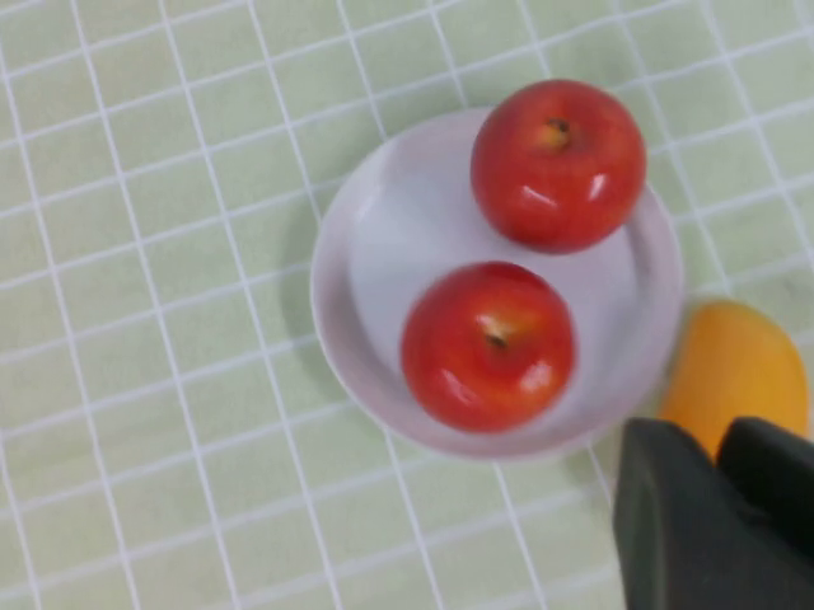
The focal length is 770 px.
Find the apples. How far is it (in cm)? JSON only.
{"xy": [487, 345], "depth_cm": 33.1}
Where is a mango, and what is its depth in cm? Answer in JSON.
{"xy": [731, 369], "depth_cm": 33.9}
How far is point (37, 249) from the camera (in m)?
0.42
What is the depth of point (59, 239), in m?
0.42
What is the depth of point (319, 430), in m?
0.40
